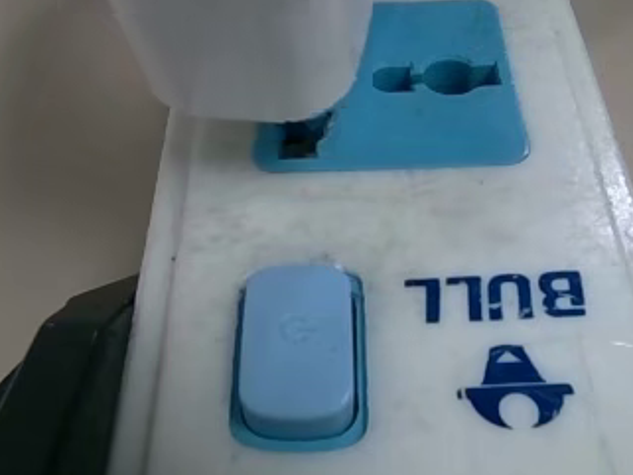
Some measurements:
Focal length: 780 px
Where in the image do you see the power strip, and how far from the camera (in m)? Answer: (466, 410), 0.072 meters
